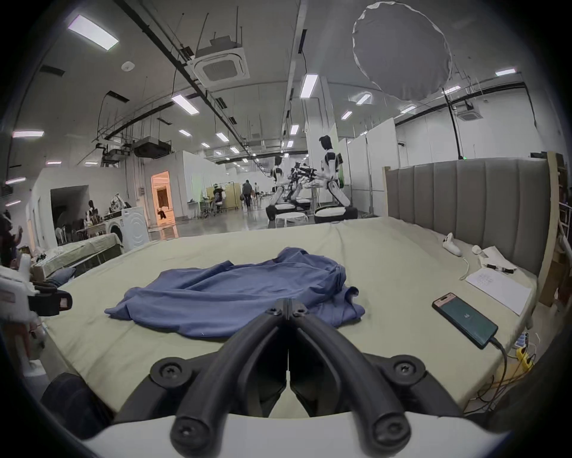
**Please report the distance between the lens and the spot at (330, 178). No need to be exact. Tell me briefly.**
Roughly 2.4 m.

**Work out how far the spot at (208, 194) is from the camera's viewpoint. No need to be exact. Tell me briefly.**
About 7.5 m from the camera.

**How far from the spot at (342, 201) is the spot at (204, 296)? No need to be exact. Tell me briefly.**
roughly 2.7 m

**The spot at (173, 204) is how far from the camera? No need to be exact. Tell me briefly.**
6.5 m or so.

**Give me the direct distance from the spot at (189, 141) to the spot at (330, 178). No need to be exact. Tell me briefly.**
Somewhere around 8.5 m.

